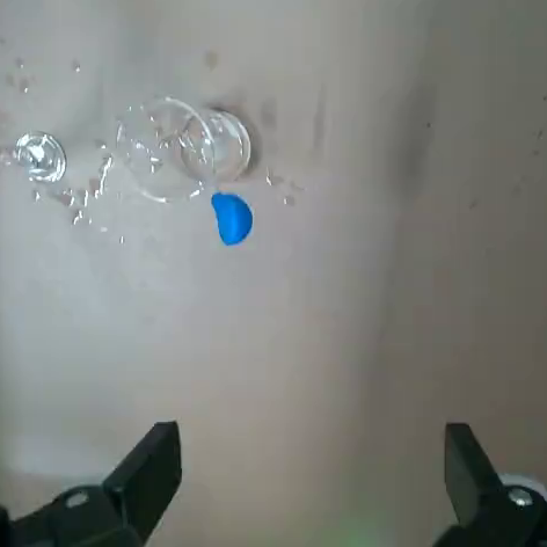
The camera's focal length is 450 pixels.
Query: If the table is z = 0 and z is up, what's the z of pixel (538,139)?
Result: 0.0 centimetres.
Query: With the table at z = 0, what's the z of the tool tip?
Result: 38.2 centimetres.
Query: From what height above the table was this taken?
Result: 51.5 centimetres.
